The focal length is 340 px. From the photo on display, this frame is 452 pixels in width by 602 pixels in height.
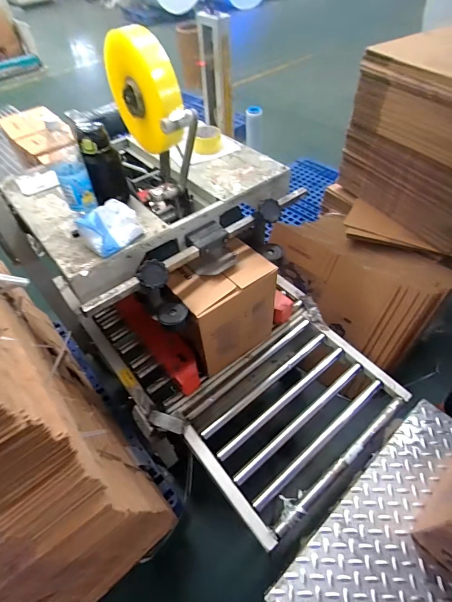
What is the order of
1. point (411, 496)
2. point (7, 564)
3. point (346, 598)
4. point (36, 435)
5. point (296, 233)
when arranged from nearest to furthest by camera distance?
1. point (36, 435)
2. point (7, 564)
3. point (346, 598)
4. point (411, 496)
5. point (296, 233)

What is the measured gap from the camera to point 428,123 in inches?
40.63

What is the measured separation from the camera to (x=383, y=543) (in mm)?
829

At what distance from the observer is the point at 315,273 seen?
1480 millimetres

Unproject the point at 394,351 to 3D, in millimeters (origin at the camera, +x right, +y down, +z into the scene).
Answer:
(691, 209, 1401)

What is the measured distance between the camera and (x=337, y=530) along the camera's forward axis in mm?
824

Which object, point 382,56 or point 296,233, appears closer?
point 382,56

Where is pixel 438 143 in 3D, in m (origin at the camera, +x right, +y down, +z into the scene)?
(0.637, -0.474, 1.027)

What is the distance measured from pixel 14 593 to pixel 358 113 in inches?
63.52

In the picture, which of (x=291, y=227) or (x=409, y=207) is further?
(x=291, y=227)

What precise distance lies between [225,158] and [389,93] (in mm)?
585

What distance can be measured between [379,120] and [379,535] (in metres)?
1.240

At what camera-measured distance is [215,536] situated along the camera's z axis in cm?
131.5

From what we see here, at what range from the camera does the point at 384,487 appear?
89.7cm

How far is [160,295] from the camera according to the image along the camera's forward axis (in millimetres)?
862

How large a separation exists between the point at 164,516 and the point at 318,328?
77.5 centimetres

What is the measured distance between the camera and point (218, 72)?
1040 millimetres

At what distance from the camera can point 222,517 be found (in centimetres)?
132.2

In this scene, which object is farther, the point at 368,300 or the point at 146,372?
the point at 368,300

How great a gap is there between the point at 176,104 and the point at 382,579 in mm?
1143

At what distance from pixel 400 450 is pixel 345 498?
22.7cm

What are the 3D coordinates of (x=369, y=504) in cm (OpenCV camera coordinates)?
(36.8, 52.1, 87.6)

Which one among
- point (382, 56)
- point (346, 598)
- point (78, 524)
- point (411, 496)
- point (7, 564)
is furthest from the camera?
point (382, 56)
